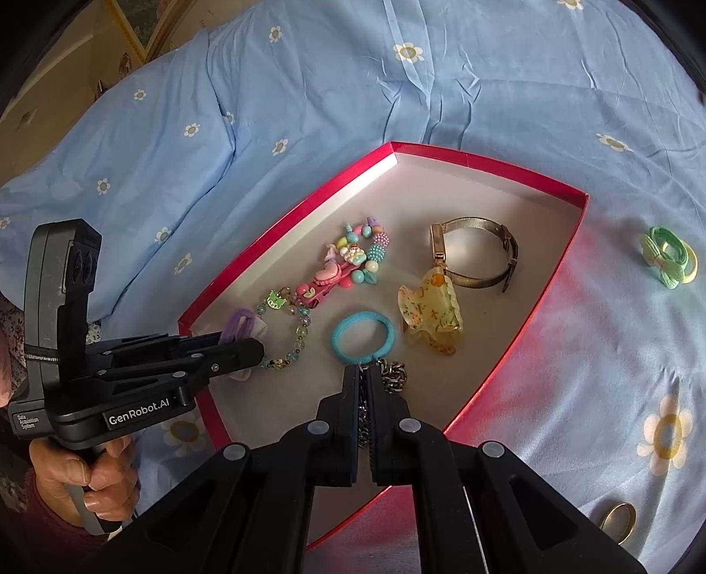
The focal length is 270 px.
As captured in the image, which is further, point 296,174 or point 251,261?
point 296,174

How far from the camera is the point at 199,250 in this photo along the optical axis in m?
0.364

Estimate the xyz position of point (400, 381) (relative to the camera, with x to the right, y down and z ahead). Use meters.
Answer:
(0.023, 0.042, 0.140)

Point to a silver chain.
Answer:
(393, 373)

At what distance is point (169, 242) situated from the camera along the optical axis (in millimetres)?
488

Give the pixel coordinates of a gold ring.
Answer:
[618,521]

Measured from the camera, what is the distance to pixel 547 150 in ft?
0.639

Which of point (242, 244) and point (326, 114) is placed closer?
point (242, 244)

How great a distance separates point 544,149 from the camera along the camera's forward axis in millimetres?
197

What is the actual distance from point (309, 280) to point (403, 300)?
0.088 m

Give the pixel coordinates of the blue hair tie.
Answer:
(363, 338)

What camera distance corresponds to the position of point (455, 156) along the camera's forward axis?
21.6cm

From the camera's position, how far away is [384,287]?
182 mm

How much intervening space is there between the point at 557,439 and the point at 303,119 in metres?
0.608

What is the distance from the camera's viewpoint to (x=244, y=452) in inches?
2.52

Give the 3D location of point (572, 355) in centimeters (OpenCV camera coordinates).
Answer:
(11.4, 2.8, 10.8)

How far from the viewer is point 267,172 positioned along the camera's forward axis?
44.6 cm

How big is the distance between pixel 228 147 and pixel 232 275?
0.595m

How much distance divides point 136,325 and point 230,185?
1.173 feet

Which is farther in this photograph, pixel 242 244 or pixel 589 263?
pixel 242 244
